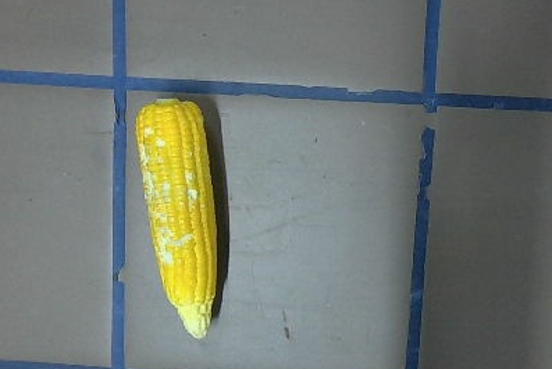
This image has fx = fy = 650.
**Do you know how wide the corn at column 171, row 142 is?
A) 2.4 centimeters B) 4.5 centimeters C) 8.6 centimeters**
B) 4.5 centimeters

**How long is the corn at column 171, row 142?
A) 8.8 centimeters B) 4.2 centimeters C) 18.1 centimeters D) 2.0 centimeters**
C) 18.1 centimeters

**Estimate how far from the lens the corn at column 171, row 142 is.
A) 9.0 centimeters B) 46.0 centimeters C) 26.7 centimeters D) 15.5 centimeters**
B) 46.0 centimeters

